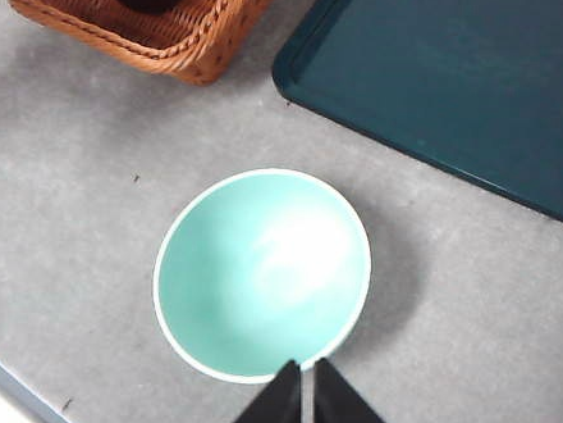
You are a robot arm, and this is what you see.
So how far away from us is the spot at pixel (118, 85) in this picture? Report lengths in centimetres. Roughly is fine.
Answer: About 47 centimetres from the camera.
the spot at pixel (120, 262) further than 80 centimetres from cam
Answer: No
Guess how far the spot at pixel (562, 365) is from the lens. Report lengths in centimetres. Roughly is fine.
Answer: Estimated at 30 centimetres.
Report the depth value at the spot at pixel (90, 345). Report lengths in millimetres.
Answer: Roughly 378 millimetres.
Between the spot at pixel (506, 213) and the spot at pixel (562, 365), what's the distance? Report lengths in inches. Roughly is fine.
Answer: About 4 inches apart.
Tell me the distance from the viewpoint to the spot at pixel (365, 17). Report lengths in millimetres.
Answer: The camera is 428 millimetres from the spot at pixel (365, 17).
